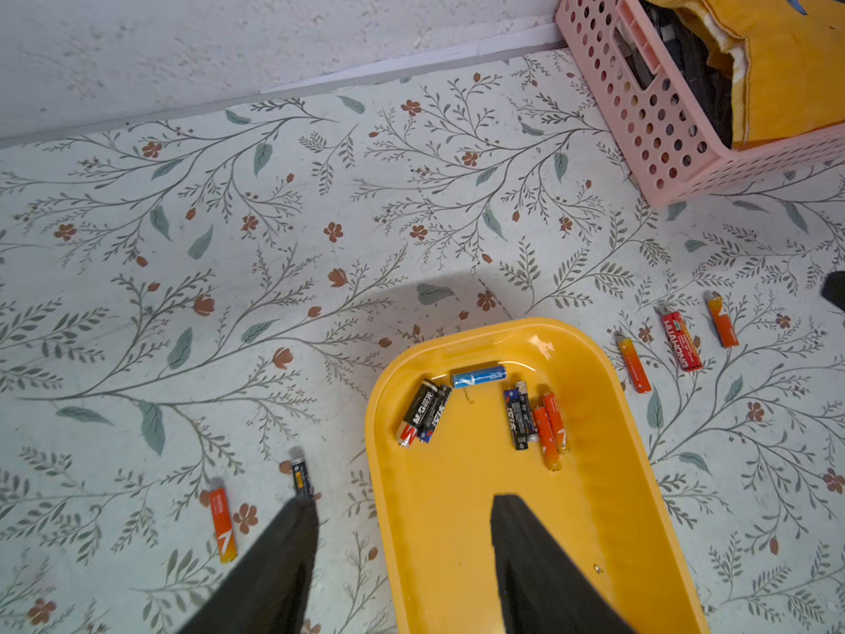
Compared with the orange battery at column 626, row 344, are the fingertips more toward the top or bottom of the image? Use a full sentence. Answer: The fingertips are nearer the bottom of the image than the orange battery at column 626, row 344.
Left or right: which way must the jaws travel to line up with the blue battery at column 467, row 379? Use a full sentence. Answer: Measured against the claw, the blue battery at column 467, row 379 lies right.
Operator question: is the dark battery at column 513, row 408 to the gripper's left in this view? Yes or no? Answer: No.
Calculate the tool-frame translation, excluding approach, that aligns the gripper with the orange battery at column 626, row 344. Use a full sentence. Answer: Aligning the claw with the orange battery at column 626, row 344 in gripper coordinates takes 17.2 cm to the right and 6.3 cm down.
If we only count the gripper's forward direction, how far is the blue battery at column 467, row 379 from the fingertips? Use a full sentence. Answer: Along the gripper's pointing direction, the blue battery at column 467, row 379 lies ahead of the fingertips by 15.8 cm.
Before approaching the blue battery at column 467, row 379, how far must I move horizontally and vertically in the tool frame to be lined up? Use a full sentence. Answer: To center the blue battery at column 467, row 379 on the tool axis, the gripper moves 4.1 cm to the right and 7.6 cm down.
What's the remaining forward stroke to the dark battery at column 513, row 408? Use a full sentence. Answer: Looking down the gripper's axis, the fingertips are behind the dark battery at column 513, row 408 by 14.6 cm.
